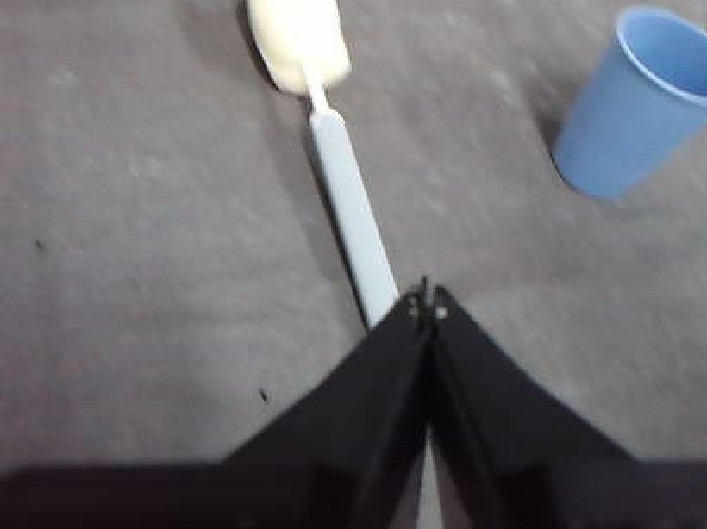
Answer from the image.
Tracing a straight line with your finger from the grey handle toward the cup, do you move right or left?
right

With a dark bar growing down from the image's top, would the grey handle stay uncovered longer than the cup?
yes

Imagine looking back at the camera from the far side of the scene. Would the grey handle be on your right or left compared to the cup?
right

